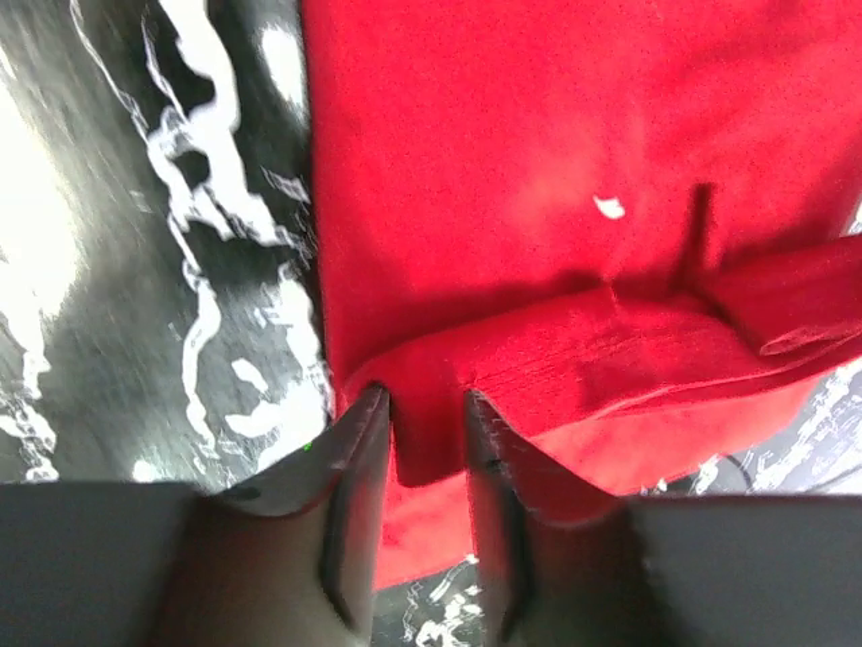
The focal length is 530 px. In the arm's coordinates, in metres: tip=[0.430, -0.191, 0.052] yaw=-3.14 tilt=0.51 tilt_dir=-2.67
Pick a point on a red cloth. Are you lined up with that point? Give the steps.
Red cloth: pixel (648, 343)
Going straight down, the gripper lands at: (418, 385)
Gap right in the picture ≈ 0.087 m
Gap up in the picture ≈ -0.009 m (measured parallel to the ground, though from here the point appears above the landing spot)
Picture right, in the arm's axes = (cos(yaw), sin(yaw)) = (cos(-3.14), sin(-3.14)) = (-1.000, -0.002)
Picture up, in the arm's axes = (-sin(yaw), cos(yaw)) = (0.002, -1.000)
Move = gap right · picture right + gap up · picture up = 0.087 · (-1.000, -0.002) + (-0.009) · (0.002, -1.000) = (-0.087, 0.009) m
Target = tip + move = (0.430, -0.191) + (-0.087, 0.009) = (0.343, -0.182) m
Distance to move = √((-0.087)² + 0.009²) = 0.087 m
Lined up (within 0.02 m)? 0.087 ≥ 0.02, so no
